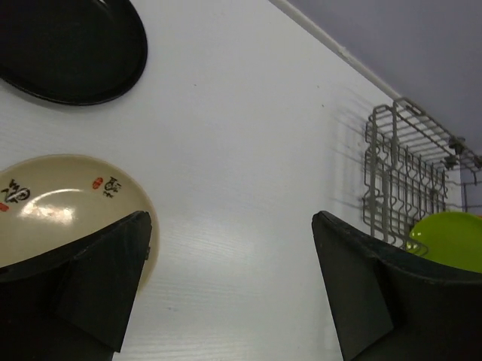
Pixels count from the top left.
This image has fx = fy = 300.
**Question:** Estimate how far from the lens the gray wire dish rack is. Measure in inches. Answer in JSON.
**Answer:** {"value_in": 25.1}

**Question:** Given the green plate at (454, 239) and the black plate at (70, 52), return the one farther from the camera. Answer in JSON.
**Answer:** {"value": "green plate"}

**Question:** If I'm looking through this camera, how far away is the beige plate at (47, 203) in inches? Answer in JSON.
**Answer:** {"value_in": 9.8}

